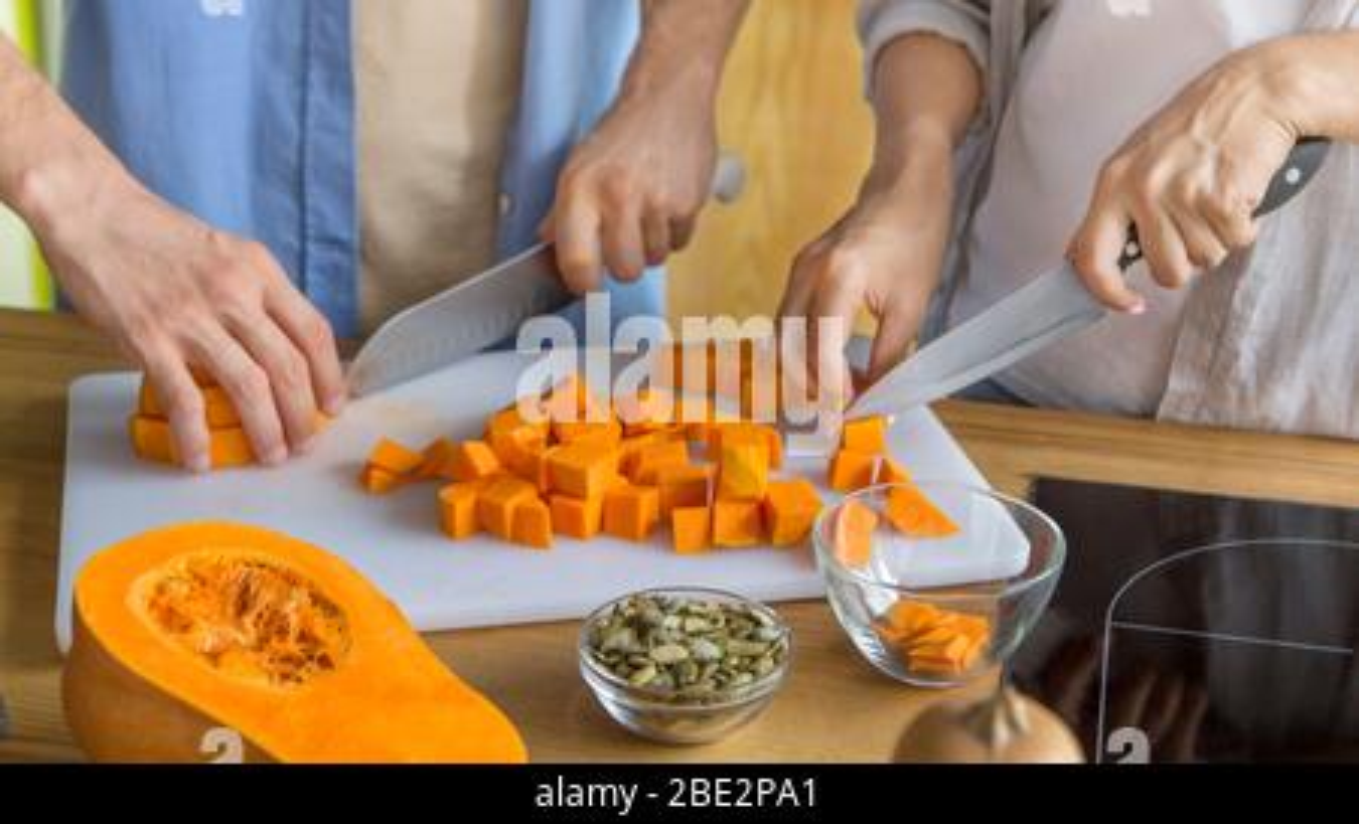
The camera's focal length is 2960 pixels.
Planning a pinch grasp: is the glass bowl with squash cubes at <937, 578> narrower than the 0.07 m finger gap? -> No.
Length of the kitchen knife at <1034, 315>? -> Roughly 0.29 m.
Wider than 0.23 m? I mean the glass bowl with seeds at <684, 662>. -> No.
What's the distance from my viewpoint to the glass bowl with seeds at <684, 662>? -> Roughly 1.35 m.
